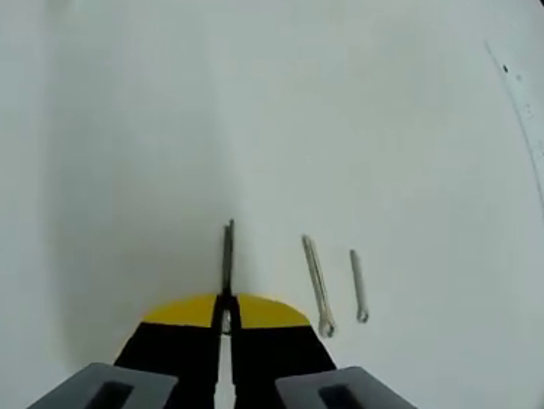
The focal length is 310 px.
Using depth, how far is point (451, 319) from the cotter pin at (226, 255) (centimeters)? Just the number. 15.8
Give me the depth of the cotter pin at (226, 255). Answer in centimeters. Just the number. 13.7
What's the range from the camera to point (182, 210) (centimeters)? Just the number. 13.5
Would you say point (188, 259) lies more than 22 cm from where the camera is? no
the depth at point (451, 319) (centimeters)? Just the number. 17.3
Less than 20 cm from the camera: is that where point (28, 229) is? yes
